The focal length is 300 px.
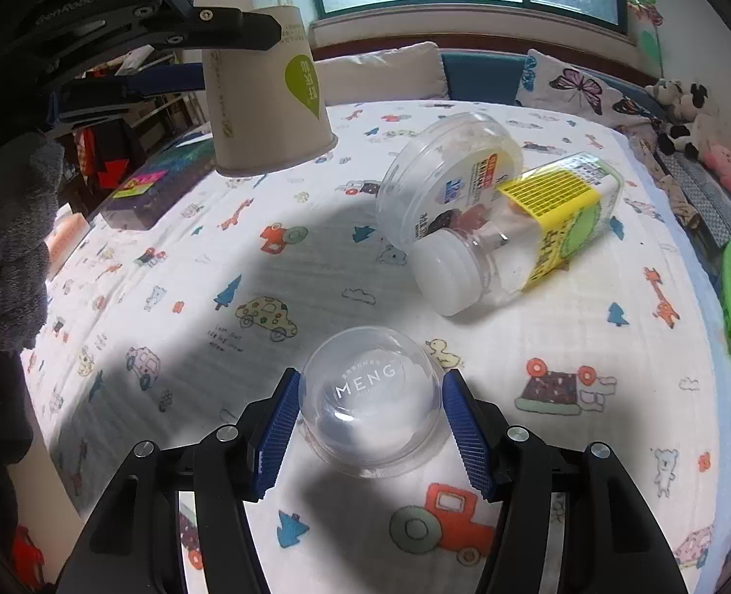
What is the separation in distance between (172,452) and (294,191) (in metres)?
0.26

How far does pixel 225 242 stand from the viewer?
0.806 feet

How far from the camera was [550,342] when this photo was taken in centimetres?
13.3

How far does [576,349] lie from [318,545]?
155mm

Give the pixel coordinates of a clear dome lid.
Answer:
[372, 403]

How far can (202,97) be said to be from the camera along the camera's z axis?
4.566 feet

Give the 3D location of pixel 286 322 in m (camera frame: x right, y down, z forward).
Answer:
(-0.047, 0.015, 0.174)

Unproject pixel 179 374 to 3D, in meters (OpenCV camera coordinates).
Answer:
(-0.121, 0.049, 0.163)

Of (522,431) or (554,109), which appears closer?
(522,431)

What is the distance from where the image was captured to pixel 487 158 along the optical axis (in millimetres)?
123

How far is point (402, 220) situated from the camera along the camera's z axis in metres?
0.14

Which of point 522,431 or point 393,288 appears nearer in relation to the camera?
point 522,431

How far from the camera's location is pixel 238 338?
17.2 centimetres

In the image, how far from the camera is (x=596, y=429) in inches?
3.87

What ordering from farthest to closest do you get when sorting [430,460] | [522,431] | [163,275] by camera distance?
[163,275] → [430,460] → [522,431]

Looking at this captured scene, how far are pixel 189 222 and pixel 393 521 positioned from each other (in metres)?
0.34

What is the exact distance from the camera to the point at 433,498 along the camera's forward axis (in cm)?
10.0

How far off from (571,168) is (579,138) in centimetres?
26.1
